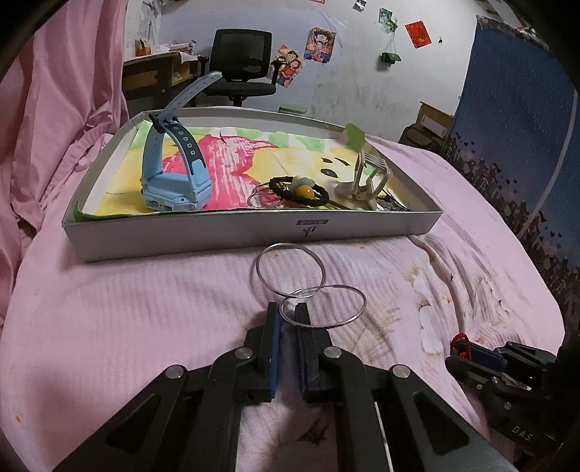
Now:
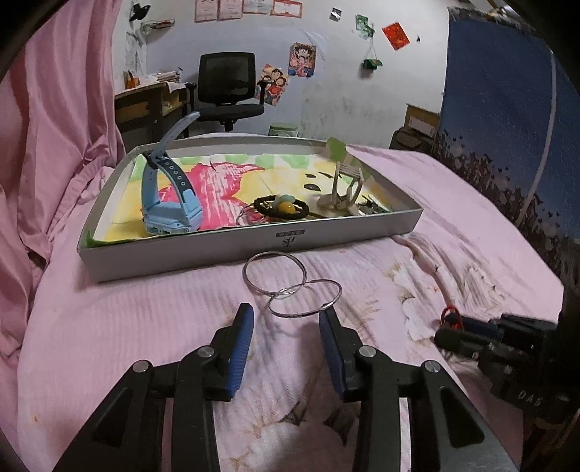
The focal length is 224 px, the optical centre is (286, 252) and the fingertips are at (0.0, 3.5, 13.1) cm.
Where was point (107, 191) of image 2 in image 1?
[103, 158]
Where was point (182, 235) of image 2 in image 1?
[187, 213]
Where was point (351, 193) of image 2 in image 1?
[371, 184]
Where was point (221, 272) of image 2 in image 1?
[230, 261]
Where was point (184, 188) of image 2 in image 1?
[194, 158]
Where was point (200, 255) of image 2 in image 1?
[206, 239]
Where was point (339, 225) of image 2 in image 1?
[361, 219]
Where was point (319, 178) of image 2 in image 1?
[336, 164]
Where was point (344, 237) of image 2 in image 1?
[364, 232]
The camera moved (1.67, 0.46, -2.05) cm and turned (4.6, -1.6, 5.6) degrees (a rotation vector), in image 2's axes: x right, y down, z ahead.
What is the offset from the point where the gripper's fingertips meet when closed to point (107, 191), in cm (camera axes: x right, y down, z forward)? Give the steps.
In image 1: (103, 158)
Lens distortion: too large to triangulate
Depth by eye ≈ 17.4 cm
Right of the camera ≈ -19.1 cm
Down from the camera ≈ -6.5 cm
Offset = (right, down, depth) − fingertips = (-19.1, -6.5, 17.4) − (0.0, 3.5, 13.1) = (-19.1, -10.0, 4.3) cm
If I closed now, would that point be between the fingertips? no
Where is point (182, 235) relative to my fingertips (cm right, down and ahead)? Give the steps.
In image 1: (187, 213)
Lens distortion: too large to triangulate
Depth by eye ≈ 13.3 cm
Right of the camera ≈ -6.7 cm
Down from the camera ≈ -1.1 cm
Offset = (right, down, depth) − fingertips = (-6.7, -1.1, 13.3) − (0.0, 3.5, 13.1) = (-6.7, -4.6, 0.2) cm
If I closed now, would that point be between the fingertips? no
